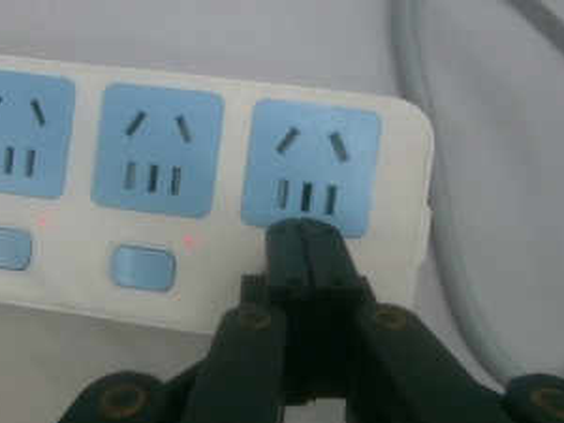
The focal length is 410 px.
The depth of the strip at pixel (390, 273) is 109 mm.
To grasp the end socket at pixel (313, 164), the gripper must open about 35 mm.
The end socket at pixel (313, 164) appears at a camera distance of 109 mm.
